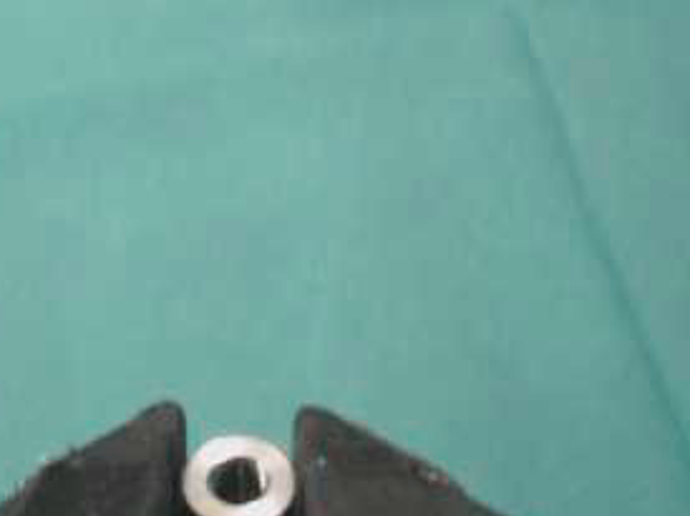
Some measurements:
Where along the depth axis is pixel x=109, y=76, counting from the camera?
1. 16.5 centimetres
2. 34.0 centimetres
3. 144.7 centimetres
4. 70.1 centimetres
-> 2
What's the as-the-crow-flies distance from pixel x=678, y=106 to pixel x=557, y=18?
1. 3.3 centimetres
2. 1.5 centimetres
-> 1
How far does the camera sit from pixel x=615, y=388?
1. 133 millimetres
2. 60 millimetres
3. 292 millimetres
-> 3
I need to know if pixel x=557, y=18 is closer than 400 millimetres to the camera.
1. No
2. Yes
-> 2
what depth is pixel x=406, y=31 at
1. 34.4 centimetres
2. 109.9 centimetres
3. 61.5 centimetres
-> 1
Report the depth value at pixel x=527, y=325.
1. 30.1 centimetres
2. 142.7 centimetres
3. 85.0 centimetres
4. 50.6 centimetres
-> 1
